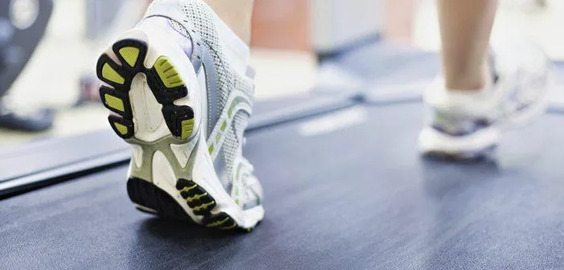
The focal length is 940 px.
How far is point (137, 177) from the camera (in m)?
0.819
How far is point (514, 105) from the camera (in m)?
1.147
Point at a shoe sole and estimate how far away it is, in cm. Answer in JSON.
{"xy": [177, 136], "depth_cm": 78.4}
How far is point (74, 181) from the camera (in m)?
0.995
